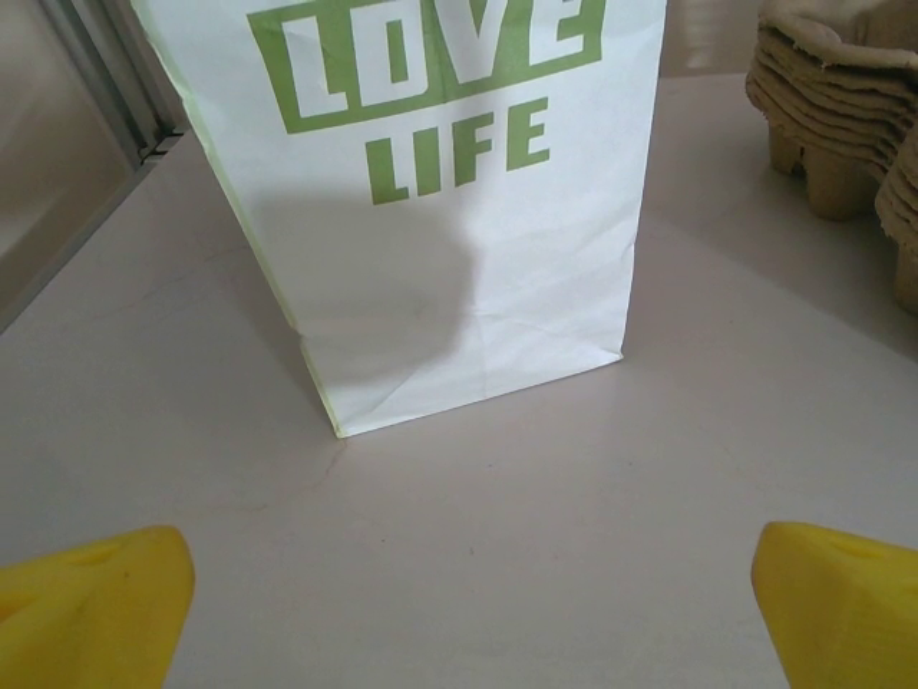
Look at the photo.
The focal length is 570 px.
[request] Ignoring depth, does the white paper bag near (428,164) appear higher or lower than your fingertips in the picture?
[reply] higher
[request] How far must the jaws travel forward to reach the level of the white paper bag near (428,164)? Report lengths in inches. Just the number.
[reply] 3
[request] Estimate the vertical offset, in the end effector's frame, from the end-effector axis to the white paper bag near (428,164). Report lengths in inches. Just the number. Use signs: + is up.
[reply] 2
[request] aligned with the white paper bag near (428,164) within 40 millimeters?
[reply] no
